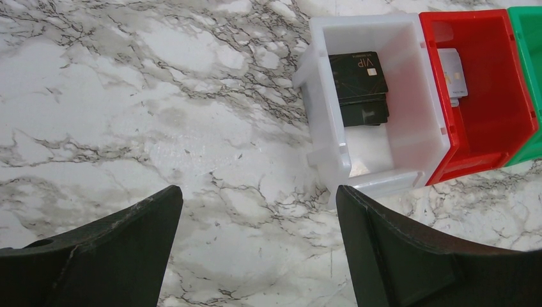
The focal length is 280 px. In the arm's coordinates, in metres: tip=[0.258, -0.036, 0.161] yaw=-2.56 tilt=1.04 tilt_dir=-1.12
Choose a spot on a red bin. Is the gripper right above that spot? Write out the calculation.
Red bin: pixel (491, 124)
Spot straight below the gripper: (234, 196)
Error right in the picture ≈ 0.309 m
Error up in the picture ≈ 0.085 m
Picture right, in the arm's axes = (cos(yaw), sin(yaw)) = (cos(-2.56), sin(-2.56)) = (-0.836, -0.549)
Picture up, in the arm's axes = (-sin(yaw), cos(yaw)) = (0.549, -0.836)
Move = error right × picture right + error up × picture up = 0.309 × (-0.836, -0.549) + 0.085 × (0.549, -0.836) = (-0.212, -0.241) m
Target = tip + move = (0.258, -0.036) + (-0.212, -0.241) = (0.046, -0.277) m
Length of the move = √((-0.212)² + (-0.241)²) = 0.321 m
Lined up (within 0.02 m)? 0.321 ≥ 0.02, so no
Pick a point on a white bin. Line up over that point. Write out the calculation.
White bin: pixel (383, 158)
Spot straight below the gripper: (234, 196)
Error right in the picture ≈ 0.178 m
Error up in the picture ≈ 0.046 m
Picture right, in the arm's axes = (cos(yaw), sin(yaw)) = (cos(-2.56), sin(-2.56)) = (-0.836, -0.549)
Picture up, in the arm's axes = (-sin(yaw), cos(yaw)) = (0.549, -0.836)
Move = error right × picture right + error up × picture up = 0.178 × (-0.836, -0.549) + 0.046 × (0.549, -0.836) = (-0.124, -0.136) m
Target = tip + move = (0.258, -0.036) + (-0.124, -0.136) = (0.134, -0.172) m
Length of the move = √((-0.124)² + (-0.136)²) = 0.184 m
Lined up already (within 0.02 m)? 0.184 ≥ 0.02, so no
